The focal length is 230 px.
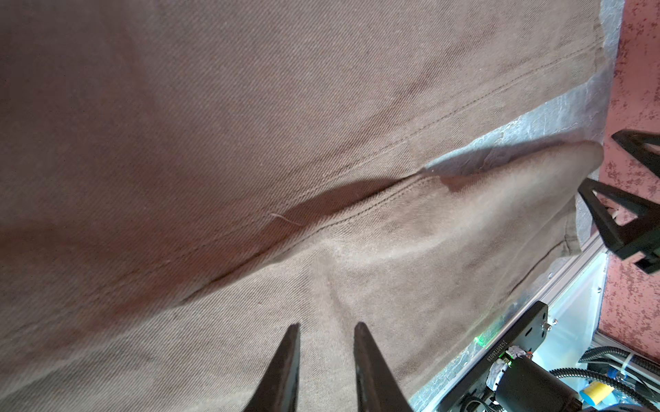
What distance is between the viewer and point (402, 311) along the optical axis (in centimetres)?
18.8

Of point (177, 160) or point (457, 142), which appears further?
point (457, 142)

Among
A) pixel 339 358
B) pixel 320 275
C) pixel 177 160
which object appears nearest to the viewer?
pixel 177 160

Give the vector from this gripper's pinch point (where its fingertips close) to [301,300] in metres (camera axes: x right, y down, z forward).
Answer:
(-0.016, 0.005, 0.050)

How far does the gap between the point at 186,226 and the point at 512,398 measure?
35.1cm

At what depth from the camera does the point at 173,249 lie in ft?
0.357

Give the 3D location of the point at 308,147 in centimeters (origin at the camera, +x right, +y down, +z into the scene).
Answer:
(-1.0, -2.8, 12.2)

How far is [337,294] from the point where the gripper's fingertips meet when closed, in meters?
0.061

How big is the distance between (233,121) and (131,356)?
0.375ft

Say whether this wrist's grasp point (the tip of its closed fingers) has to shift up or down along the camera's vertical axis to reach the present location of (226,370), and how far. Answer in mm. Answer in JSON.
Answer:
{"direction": "down", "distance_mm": 38}

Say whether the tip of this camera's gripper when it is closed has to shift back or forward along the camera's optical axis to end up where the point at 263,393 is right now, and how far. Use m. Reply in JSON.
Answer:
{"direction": "back", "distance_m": 0.032}

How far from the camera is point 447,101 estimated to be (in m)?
0.156

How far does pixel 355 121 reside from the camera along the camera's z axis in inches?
5.10

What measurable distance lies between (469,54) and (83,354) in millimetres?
254

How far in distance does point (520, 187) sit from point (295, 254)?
0.723 feet

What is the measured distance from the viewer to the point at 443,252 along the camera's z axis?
0.192 metres

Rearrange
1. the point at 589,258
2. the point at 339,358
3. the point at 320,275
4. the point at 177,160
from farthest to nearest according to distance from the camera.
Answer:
the point at 589,258, the point at 339,358, the point at 320,275, the point at 177,160

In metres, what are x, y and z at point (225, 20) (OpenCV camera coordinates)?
(-0.042, -0.071, 0.096)

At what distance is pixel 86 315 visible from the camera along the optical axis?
94 mm

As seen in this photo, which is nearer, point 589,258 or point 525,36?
point 525,36

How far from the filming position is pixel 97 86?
85 mm

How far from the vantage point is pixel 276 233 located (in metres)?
0.126

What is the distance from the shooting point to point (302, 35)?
4.30 inches

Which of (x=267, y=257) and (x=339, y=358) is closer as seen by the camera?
(x=267, y=257)

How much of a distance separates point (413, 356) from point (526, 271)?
0.186m

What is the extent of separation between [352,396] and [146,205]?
0.197 meters

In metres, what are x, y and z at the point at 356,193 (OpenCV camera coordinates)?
(0.018, -0.006, 0.141)
